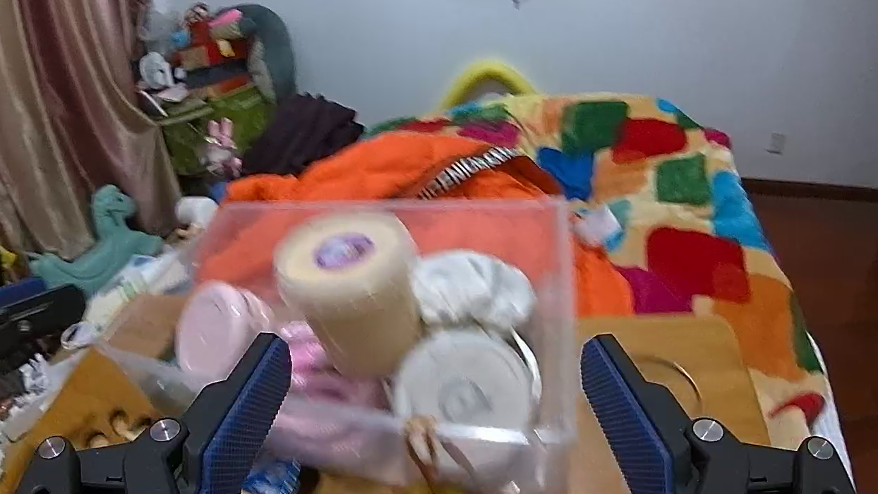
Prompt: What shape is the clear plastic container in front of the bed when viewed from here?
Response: Roughly rectangular

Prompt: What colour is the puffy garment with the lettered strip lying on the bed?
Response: The puffy garment is bright orange.

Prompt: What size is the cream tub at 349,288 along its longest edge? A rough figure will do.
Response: 8 cm

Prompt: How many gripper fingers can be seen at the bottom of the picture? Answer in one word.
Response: Two

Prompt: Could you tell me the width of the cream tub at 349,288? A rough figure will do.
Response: 6 cm

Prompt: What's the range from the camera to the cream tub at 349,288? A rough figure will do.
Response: 18 cm

